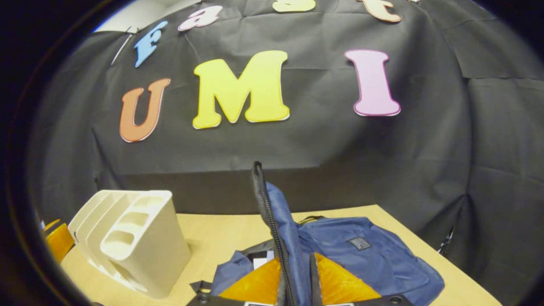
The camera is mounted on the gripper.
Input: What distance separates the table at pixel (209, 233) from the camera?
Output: 0.488 metres
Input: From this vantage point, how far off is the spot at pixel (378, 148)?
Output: 0.551 metres
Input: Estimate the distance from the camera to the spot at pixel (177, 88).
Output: 0.642 metres
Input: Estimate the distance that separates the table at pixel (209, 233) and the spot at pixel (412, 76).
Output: 0.937 metres
